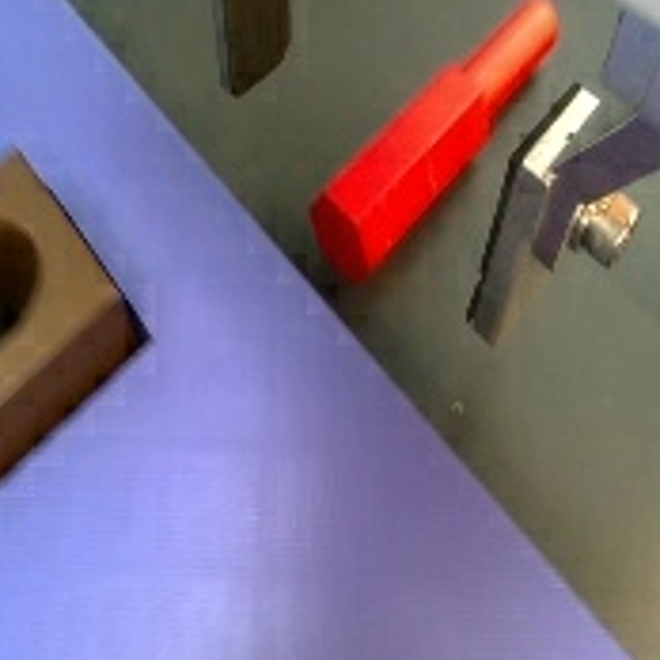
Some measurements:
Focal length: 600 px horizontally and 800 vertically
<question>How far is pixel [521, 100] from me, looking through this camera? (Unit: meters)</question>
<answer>0.197 m.</answer>
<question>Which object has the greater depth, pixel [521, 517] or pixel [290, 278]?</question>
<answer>Pixel [521, 517].</answer>
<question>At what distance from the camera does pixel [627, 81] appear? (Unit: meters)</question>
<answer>0.092 m.</answer>
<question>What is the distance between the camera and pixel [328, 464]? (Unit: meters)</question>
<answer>0.086 m.</answer>
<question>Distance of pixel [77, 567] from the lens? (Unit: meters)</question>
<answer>0.079 m.</answer>
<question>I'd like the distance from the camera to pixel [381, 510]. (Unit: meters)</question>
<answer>0.083 m.</answer>
